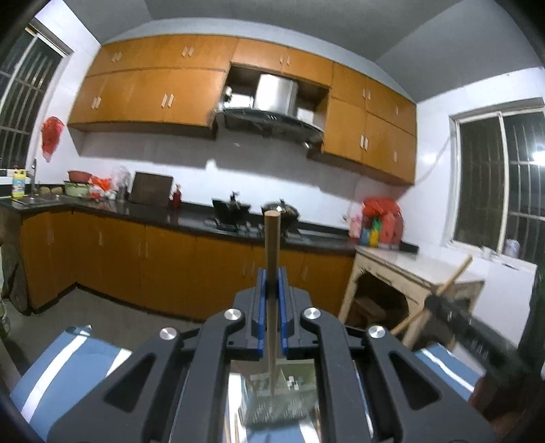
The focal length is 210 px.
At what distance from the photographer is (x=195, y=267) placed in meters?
1.351

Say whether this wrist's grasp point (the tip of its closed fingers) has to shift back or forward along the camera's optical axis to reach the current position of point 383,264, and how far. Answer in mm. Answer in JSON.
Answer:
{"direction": "forward", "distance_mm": 1021}

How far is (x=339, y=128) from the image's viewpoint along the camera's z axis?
1602 millimetres

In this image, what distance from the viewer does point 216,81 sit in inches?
54.33

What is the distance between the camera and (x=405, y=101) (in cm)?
169.8

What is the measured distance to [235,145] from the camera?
6.054 ft

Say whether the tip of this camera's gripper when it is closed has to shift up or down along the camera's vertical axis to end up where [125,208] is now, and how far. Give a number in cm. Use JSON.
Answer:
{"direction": "up", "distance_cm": 14.8}

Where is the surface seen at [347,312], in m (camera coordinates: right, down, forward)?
(0.601, 0.720, 1.475)

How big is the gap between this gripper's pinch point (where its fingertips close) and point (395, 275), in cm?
116.5

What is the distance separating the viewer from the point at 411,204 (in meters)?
1.838

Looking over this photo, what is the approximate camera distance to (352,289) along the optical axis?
1.466m

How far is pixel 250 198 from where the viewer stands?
192.1 centimetres

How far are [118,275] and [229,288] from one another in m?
0.899

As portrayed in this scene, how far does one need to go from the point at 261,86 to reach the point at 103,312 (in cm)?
224.0

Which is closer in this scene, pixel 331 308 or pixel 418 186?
pixel 331 308

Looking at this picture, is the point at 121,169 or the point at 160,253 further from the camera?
the point at 121,169

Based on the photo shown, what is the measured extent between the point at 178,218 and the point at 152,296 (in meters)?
0.637

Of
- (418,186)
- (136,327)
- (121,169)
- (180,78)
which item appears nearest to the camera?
(136,327)

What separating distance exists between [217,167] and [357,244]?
145.1cm

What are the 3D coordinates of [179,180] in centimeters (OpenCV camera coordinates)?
(-85.8, -38.7, 178.9)

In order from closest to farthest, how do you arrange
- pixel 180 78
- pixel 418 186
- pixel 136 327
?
pixel 136 327 < pixel 180 78 < pixel 418 186

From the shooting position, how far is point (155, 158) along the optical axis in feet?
5.647

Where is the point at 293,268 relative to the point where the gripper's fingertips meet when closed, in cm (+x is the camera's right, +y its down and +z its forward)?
(15.4, 29.4, 133.6)

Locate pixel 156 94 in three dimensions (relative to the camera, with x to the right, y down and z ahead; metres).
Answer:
(-0.958, -1.063, 1.307)

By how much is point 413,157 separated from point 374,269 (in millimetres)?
1410

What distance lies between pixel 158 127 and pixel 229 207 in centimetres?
98.4
